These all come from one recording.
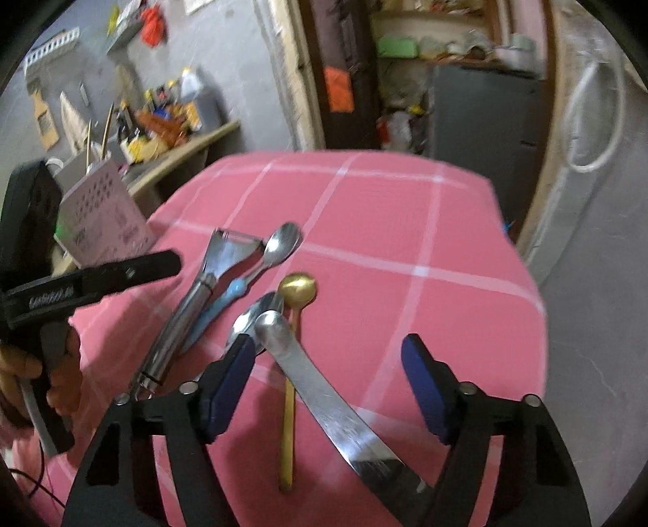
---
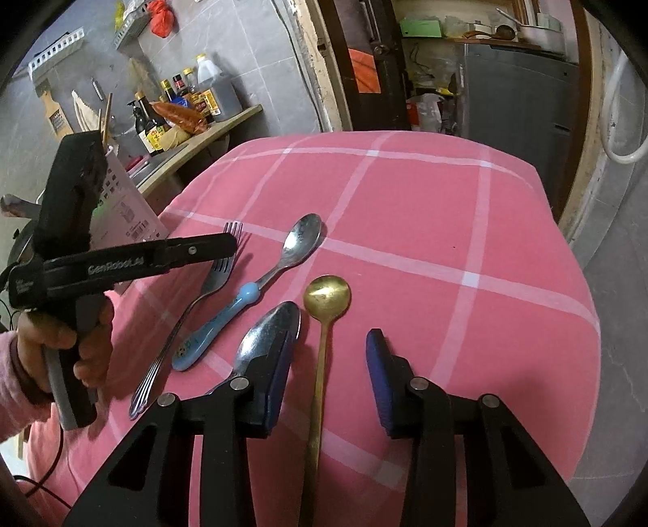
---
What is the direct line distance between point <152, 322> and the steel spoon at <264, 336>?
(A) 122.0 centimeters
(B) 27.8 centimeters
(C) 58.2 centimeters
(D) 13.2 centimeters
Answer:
(D) 13.2 centimeters
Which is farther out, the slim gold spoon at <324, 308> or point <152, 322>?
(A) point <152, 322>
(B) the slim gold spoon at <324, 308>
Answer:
(A) point <152, 322>
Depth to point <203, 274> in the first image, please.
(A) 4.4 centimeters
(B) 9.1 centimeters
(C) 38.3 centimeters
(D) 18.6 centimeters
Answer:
(D) 18.6 centimeters
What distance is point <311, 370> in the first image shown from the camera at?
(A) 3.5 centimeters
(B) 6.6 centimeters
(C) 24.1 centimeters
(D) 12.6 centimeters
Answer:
(D) 12.6 centimeters
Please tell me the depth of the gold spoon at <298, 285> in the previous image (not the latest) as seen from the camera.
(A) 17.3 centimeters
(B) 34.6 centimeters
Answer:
(A) 17.3 centimeters
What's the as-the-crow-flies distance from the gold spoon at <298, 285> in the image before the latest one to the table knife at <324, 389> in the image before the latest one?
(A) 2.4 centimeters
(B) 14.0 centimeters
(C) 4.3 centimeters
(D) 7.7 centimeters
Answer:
(D) 7.7 centimeters
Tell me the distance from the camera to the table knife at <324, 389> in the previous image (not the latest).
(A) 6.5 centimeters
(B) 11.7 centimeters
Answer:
(B) 11.7 centimeters
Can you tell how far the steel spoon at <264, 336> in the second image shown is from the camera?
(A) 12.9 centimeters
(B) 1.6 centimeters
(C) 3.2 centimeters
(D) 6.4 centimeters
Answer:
(A) 12.9 centimeters
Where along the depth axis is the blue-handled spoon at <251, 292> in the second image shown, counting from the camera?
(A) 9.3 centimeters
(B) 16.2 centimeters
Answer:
(B) 16.2 centimeters
